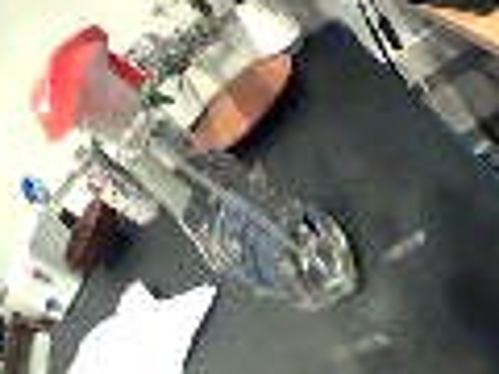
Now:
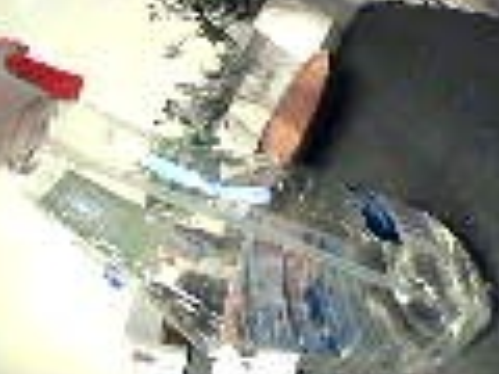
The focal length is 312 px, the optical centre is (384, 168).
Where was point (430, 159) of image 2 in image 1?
[343, 183]
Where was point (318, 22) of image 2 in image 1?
[288, 26]
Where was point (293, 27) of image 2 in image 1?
[266, 22]
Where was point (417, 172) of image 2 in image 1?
[330, 188]
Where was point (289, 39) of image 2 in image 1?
[258, 29]
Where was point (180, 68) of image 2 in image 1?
[156, 22]
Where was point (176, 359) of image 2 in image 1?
[71, 285]
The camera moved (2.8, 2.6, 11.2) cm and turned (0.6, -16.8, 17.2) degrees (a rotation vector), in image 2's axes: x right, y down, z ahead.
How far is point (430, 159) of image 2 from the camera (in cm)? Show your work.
Same point in image 1: (343, 183)
Lens distortion: small
Corrected for the turn = (343, 183) rotated by (-0.6, 16.8, -17.2) degrees = (441, 184)
Shift in y = 184 - 159 = 25 px
Pixels from centre = 184 - 168 = 16 px
Depth = (focal length · move down - pixels from centre · move ahead) / shift = (312 · 2.6 - 16 · 11.2) / 25 = (811.2 - 179.2) / 25 = 632 / 25 = 25.3 cm
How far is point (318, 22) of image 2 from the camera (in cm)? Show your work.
Same point in image 1: (288, 26)
Lens distortion: too large to triangulate
Estimated depth ≈ 53.3 cm
